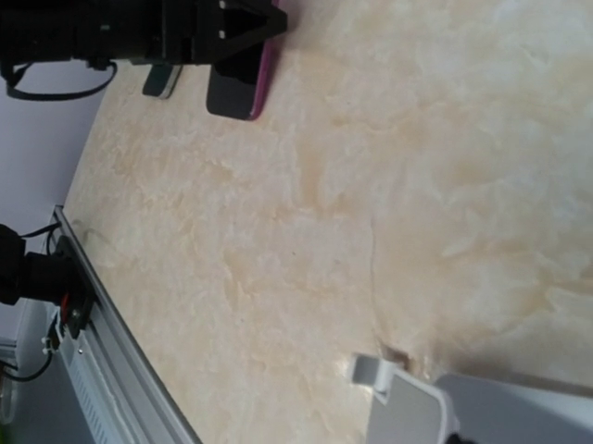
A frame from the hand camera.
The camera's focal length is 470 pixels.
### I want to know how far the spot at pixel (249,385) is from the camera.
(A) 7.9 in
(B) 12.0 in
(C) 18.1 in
B

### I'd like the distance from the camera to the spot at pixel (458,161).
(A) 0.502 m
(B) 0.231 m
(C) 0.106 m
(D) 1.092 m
B

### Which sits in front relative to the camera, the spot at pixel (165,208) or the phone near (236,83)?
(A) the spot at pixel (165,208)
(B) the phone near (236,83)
B

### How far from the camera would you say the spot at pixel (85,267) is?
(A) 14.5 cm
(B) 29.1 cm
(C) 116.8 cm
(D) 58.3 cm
D

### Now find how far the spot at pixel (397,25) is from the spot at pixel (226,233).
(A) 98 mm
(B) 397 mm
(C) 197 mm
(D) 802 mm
C

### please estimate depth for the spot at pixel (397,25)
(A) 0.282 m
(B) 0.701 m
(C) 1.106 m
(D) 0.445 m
A

